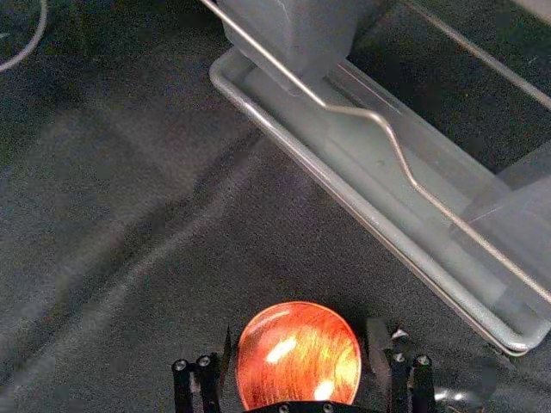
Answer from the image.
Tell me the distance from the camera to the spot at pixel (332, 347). The picture puts the spot at pixel (332, 347) at a depth of 16.4 cm.
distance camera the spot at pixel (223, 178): The z-distance from the camera to the spot at pixel (223, 178) is 21.3 cm.
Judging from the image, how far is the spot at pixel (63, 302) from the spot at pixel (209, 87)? As the crow flies, the spot at pixel (63, 302) to the spot at pixel (209, 87) is 16.2 cm.
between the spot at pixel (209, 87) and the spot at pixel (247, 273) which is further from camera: Of the spot at pixel (209, 87) and the spot at pixel (247, 273), the more remote from the camera is the spot at pixel (209, 87).
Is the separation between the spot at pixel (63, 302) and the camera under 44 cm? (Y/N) Y
